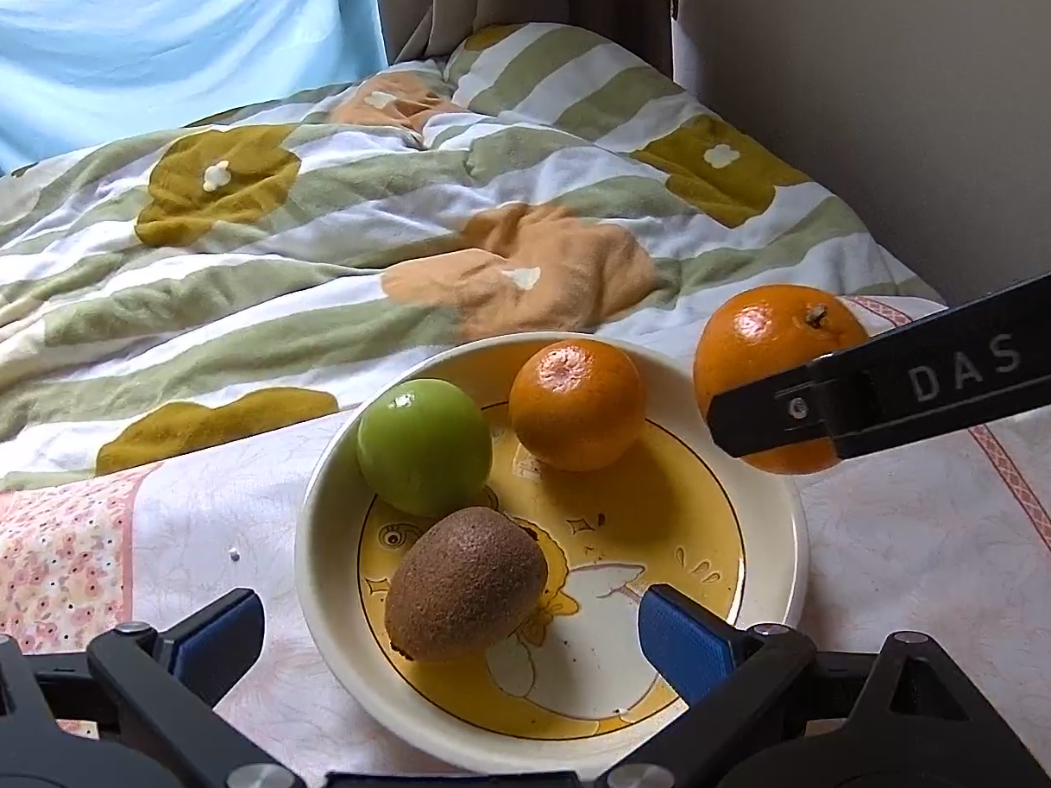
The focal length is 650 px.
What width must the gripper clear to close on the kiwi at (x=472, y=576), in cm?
6.0
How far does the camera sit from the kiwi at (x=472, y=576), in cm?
21.3
